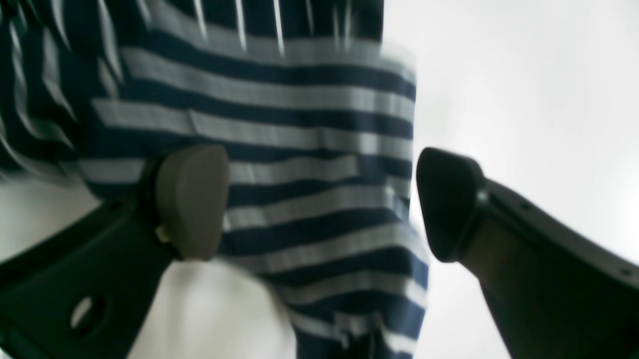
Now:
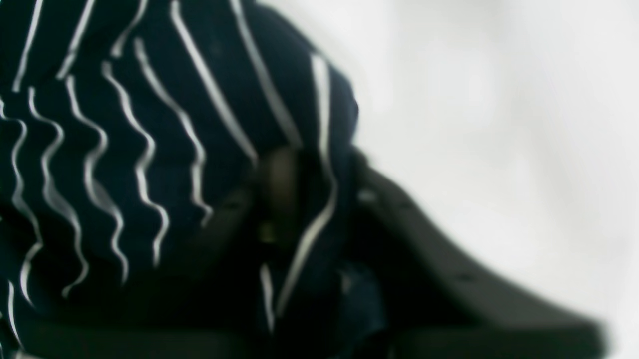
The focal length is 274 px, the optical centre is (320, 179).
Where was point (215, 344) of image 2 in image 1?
on the gripper
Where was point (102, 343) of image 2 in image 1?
on the gripper
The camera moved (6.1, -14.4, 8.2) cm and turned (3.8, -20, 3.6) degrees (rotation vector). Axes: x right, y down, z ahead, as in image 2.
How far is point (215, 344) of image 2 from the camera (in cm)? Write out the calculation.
Same point in image 1: it moves with the camera, so can't triangulate
Estimated depth ~ 3.8 cm
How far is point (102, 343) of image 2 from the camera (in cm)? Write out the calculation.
Same point in image 1: it moves with the camera, so can't triangulate
Estimated depth ~ 3.8 cm
